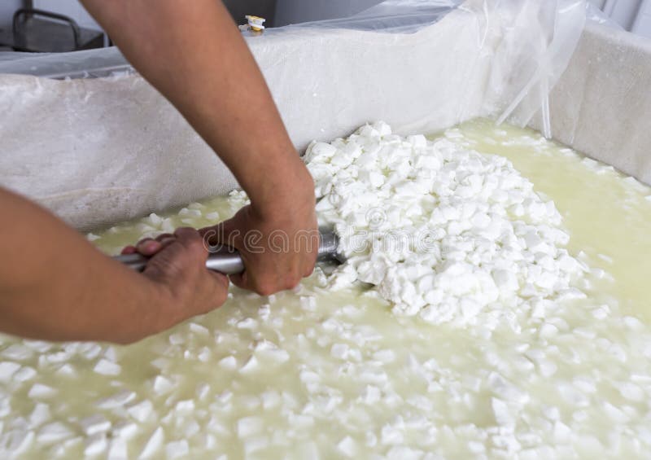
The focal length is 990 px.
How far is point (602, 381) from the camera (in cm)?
106.9
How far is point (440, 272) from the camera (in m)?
1.132
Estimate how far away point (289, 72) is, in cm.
132.9
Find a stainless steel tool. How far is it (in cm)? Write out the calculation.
Position in the image: (233, 259)
Edge pixels: (115, 259), (338, 249)
Size in pixels = √((338 - 115)² + (259 - 249)²) = 223 px
Physical size ≈ 24.0 cm
Depth = focal length × physical size / size in pixels = 990 × 24.0 / 223 = 106.5 cm
